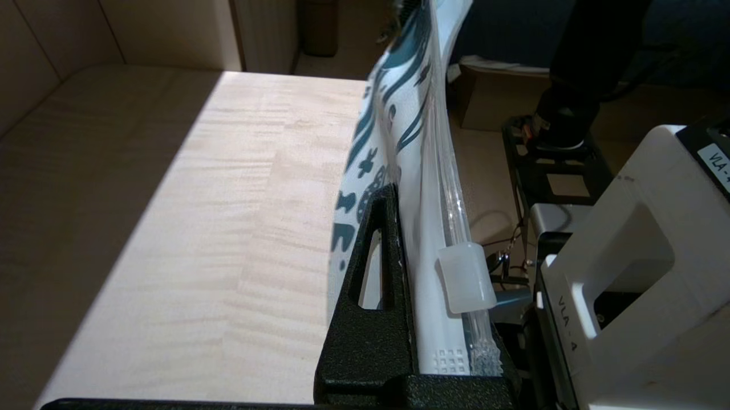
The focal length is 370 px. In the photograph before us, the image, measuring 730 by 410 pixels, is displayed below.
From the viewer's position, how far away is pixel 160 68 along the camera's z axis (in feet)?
1.304

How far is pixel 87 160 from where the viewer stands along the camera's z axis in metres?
0.298

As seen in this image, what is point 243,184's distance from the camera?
291 millimetres

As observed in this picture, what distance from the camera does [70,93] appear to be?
1.171 feet

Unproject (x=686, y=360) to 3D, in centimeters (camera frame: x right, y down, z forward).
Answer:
(24.2, 11.3, 27.5)

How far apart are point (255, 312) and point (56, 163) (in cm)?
22.0

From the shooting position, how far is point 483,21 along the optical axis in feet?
3.826

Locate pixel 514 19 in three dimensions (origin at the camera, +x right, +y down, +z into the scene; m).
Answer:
(0.470, -0.599, 1.148)

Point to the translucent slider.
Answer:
[465, 277]

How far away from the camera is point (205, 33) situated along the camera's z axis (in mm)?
374

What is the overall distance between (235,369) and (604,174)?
1.979 feet

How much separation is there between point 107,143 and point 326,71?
1601 millimetres

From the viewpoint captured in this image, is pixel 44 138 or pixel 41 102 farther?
pixel 41 102

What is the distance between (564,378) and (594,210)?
0.189 metres

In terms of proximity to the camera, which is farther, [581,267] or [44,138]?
[581,267]

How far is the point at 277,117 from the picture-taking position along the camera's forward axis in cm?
35.2

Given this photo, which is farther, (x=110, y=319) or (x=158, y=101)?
(x=158, y=101)

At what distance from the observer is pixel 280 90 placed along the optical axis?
0.384m
